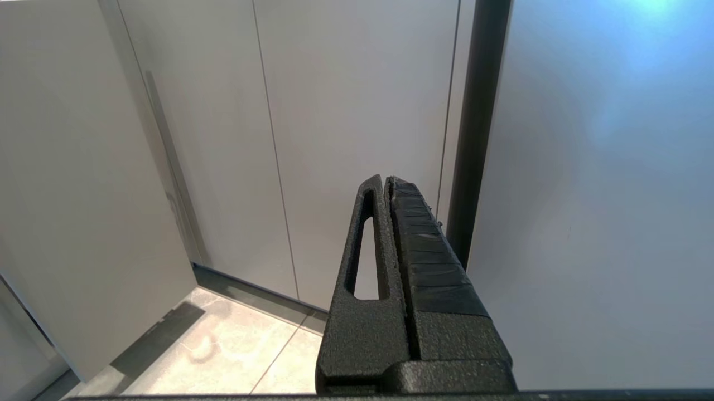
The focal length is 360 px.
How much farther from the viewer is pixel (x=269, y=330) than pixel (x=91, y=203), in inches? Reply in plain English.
Close to 10.8 in.

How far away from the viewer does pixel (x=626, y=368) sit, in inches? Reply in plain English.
Estimated at 19.7 in.

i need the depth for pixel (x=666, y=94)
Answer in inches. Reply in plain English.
Around 13.2 in.

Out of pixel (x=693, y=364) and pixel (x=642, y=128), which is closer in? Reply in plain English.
Pixel (x=642, y=128) is closer to the camera.

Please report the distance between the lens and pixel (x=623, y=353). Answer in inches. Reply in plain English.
Depth: 19.4 in.

